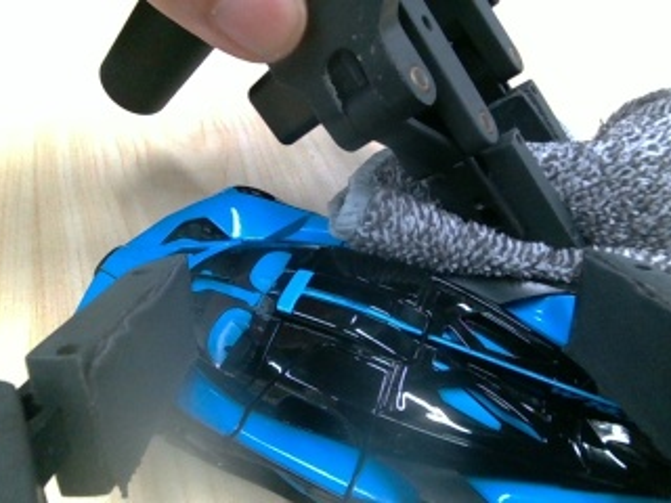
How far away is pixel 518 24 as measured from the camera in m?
0.255

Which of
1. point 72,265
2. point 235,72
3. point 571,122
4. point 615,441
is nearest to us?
point 615,441

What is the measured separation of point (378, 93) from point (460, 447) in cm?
6.4

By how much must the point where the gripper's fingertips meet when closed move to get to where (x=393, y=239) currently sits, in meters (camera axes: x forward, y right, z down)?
(-0.008, 0.002, -0.009)

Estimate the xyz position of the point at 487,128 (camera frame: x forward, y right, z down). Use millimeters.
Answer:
(94, 32, -26)

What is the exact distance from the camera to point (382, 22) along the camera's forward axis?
7.7 cm

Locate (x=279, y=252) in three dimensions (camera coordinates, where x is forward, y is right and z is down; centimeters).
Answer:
(10.9, -1.3, 0.0)

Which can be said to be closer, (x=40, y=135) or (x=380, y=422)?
(x=380, y=422)

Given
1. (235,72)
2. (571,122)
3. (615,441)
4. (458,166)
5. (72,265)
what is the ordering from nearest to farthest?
(615,441)
(458,166)
(72,265)
(571,122)
(235,72)

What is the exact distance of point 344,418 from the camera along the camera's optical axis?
0.271 feet

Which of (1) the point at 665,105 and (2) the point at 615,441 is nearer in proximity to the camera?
(2) the point at 615,441

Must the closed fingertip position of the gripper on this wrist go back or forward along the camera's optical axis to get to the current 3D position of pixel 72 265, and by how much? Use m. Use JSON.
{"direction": "forward", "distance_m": 0.036}

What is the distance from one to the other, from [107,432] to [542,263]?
0.300 ft

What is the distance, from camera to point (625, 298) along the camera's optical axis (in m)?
0.064

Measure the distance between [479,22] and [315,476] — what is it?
0.115 m

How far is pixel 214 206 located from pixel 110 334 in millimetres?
65

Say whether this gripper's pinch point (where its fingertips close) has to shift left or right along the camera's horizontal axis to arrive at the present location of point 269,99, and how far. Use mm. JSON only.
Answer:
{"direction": "left", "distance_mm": 27}

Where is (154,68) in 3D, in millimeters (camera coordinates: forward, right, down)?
(146, -58, -59)

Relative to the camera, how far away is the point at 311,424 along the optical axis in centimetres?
8.5

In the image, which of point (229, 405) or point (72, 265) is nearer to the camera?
point (229, 405)

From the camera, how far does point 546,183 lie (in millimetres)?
103

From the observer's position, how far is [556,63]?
8.80 inches

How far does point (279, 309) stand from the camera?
3.62 inches

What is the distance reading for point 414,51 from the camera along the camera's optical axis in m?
0.081

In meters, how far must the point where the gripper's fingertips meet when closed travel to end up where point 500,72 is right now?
0.065

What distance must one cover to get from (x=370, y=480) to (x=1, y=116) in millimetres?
223

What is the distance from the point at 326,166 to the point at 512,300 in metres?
0.099
